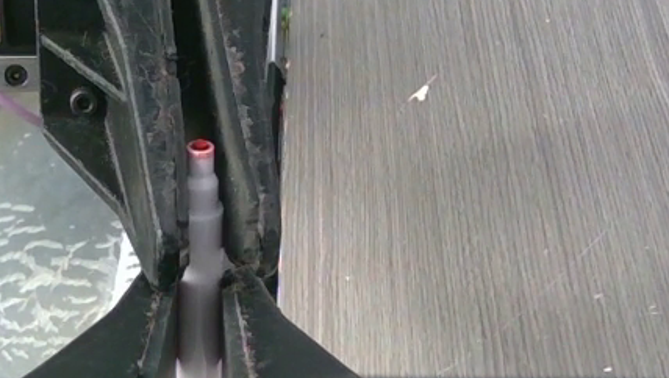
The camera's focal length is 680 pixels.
the point at [522, 272] distance from lens:
365 millimetres.
camera-to-point at [288, 16] distance:
543 millimetres.
the point at [640, 3] depth estimate:
410 millimetres.
depth to the point at [205, 360]:
123 millimetres.
